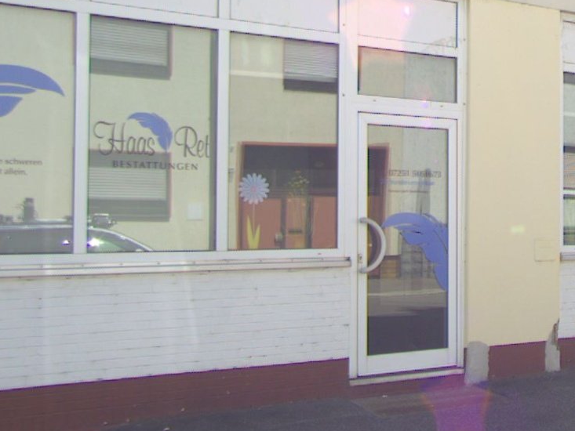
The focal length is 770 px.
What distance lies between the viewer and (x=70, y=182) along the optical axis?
5.71 meters

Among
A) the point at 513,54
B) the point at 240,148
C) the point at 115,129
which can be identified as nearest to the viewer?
the point at 115,129

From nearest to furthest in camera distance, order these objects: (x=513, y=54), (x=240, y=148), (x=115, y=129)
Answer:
(x=115, y=129) → (x=513, y=54) → (x=240, y=148)

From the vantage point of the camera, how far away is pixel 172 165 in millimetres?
5966

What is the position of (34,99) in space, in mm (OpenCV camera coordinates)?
(-1656, -759, 5646)

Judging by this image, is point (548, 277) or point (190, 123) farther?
point (548, 277)

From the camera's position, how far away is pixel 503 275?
6750 mm

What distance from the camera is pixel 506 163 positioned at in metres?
6.76

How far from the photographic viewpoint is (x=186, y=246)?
603 cm

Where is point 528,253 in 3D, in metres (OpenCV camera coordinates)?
(2.20, 0.35, 6.84)

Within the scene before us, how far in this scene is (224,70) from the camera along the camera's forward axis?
6.09m

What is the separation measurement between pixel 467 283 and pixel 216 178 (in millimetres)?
2333

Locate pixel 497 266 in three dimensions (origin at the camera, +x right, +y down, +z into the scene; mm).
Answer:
(1870, 450, 6724)

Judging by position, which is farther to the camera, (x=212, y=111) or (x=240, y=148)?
(x=240, y=148)

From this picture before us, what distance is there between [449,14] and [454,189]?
58.9 inches

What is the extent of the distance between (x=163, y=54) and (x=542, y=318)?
12.9 feet

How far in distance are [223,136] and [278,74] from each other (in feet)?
2.19

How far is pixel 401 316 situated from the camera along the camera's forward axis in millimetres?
11654

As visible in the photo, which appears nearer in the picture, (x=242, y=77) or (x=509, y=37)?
(x=242, y=77)

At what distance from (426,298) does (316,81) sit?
235 inches

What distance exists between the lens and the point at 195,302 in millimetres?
5960

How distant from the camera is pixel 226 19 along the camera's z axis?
237 inches

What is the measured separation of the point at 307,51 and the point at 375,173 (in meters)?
6.23
